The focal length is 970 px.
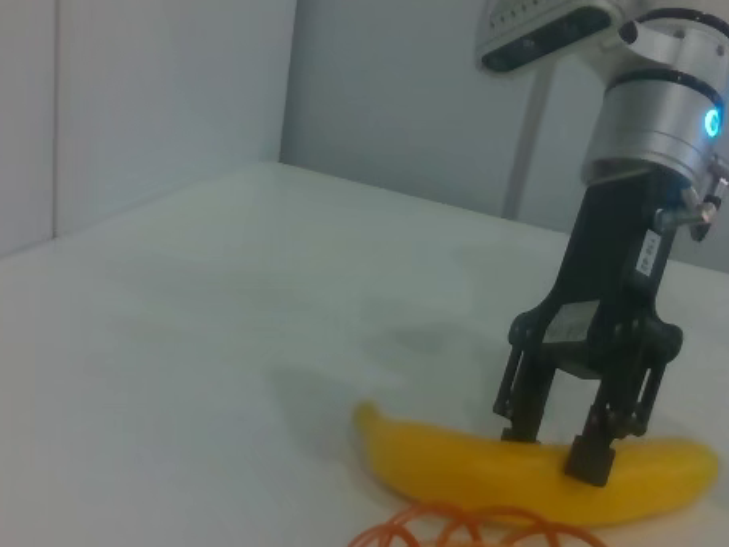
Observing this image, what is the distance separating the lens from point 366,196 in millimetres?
913

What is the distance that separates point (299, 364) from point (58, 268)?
19.2 centimetres

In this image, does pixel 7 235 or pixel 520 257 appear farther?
pixel 520 257

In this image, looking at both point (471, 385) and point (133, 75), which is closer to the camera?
point (471, 385)

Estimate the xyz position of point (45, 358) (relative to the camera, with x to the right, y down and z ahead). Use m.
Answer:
(-0.176, 0.047, 0.527)

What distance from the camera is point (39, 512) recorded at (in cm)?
40.2

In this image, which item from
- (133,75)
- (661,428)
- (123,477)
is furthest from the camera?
(133,75)

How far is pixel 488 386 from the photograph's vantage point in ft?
1.911

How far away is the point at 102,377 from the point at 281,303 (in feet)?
0.525

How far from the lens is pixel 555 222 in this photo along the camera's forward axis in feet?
3.038

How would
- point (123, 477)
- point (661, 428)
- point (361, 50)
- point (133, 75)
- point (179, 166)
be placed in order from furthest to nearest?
1. point (361, 50)
2. point (179, 166)
3. point (133, 75)
4. point (661, 428)
5. point (123, 477)

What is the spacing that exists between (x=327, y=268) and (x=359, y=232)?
9.9cm

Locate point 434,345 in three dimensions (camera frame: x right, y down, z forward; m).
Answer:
(0.045, 0.046, 0.626)

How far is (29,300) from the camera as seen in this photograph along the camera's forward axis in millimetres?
590

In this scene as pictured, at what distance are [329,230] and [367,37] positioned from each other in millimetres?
229

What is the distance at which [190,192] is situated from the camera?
840 mm

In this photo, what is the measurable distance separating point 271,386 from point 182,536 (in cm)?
14.5

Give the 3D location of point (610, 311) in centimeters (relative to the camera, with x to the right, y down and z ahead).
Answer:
(10.9, 1.7, 44.2)

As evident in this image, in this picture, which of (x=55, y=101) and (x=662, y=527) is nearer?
(x=662, y=527)

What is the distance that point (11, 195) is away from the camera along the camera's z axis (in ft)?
2.055

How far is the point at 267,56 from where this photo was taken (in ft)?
2.977

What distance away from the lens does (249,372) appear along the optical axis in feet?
1.806

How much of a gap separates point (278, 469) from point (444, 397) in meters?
0.133
